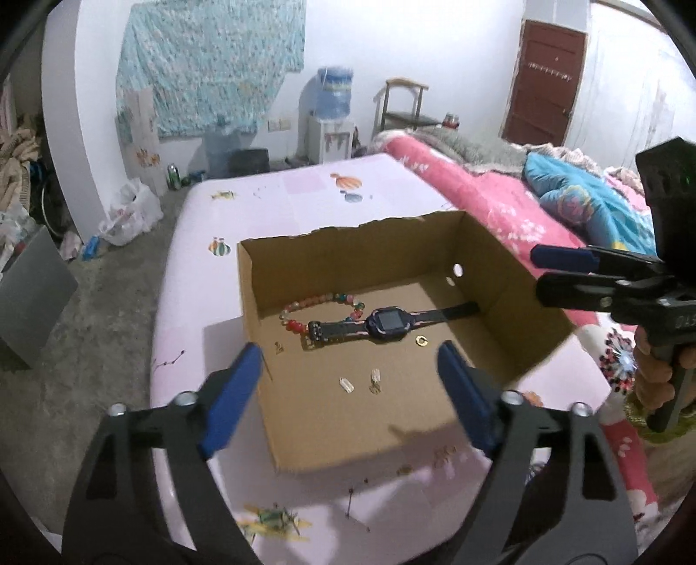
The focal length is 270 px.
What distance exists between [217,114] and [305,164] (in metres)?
0.792

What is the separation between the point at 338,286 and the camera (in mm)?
350

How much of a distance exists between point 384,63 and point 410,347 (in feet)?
7.179

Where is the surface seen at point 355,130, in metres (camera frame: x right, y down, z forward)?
(0.044, -1.137, 1.862)

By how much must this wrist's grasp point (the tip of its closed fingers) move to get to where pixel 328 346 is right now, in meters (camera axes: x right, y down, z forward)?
(-0.025, 0.047, 0.175)

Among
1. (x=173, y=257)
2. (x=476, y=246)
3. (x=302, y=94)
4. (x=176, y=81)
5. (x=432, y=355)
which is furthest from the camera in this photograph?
(x=302, y=94)

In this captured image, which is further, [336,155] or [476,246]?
[336,155]

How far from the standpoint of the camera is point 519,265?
0.269 m

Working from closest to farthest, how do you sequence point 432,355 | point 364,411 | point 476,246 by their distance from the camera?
point 364,411
point 432,355
point 476,246

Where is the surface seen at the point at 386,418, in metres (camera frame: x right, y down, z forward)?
(0.038, 0.147, 0.248)

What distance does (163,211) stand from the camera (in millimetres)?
1331

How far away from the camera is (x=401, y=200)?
22.19 inches

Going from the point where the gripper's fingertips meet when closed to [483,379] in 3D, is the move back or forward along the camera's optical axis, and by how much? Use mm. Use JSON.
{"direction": "back", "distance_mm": 50}

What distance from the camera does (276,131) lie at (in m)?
1.733

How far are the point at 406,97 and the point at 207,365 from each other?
2.366 metres

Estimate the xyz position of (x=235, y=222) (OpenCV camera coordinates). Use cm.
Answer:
(-21.7, -10.3, 46.9)

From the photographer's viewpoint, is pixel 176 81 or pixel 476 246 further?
pixel 176 81

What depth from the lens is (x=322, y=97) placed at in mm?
1544

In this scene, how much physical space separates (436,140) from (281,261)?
723mm

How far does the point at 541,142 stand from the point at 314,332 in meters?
3.097

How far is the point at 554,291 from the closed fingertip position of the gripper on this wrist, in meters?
0.120

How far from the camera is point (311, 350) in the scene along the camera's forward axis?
0.300 meters

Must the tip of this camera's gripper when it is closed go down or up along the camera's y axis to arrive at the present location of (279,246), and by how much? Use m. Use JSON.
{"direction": "up", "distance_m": 0.067}

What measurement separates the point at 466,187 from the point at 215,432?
65.9cm

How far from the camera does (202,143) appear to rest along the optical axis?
1516 millimetres

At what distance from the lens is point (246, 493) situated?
0.174 meters

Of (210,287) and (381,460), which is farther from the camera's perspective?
(210,287)
